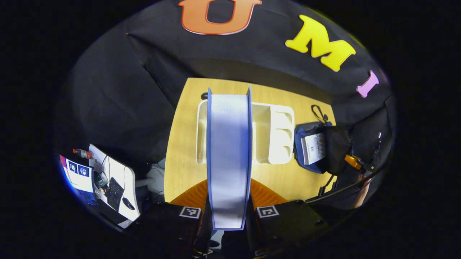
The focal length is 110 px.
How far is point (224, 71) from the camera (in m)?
0.484
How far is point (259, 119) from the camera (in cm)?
45.5
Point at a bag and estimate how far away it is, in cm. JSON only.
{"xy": [306, 144], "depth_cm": 46.1}
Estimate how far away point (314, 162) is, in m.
0.446
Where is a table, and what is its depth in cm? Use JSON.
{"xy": [180, 158], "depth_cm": 43.6}
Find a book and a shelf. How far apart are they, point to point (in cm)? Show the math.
Book: at (228, 158), depth: about 11.5 cm
Shelf: at (273, 136), depth: about 34.9 cm
Difference in the image plane: about 14.3 cm
Depth difference = 34.9 - 11.5 = 23.4 cm
Total distance = sqrt(difference in the image plane^2 + depth difference^2) = sqrt(14.3^2 + 23.4^2) = 27.4 cm
